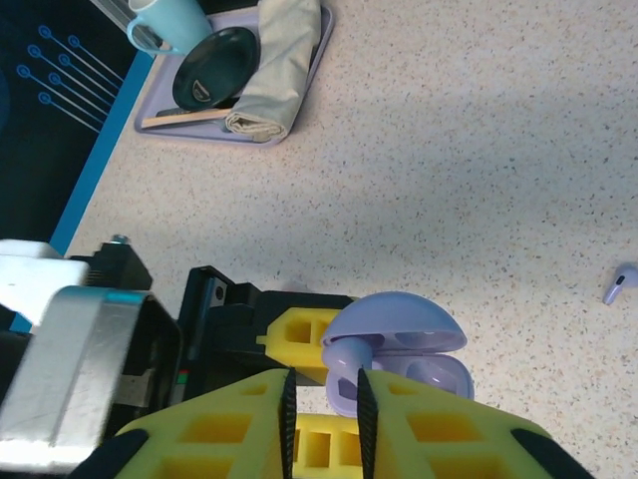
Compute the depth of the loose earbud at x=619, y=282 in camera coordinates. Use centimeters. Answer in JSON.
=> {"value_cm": 28.3}
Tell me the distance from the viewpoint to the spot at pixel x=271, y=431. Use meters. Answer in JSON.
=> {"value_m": 0.062}
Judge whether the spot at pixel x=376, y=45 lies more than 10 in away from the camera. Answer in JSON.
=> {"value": true}
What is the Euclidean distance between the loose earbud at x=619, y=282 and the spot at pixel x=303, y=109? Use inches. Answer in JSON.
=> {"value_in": 14.8}
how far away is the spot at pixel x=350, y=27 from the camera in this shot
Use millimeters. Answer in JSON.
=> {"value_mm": 507}
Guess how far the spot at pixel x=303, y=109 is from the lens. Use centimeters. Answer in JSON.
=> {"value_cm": 49.2}
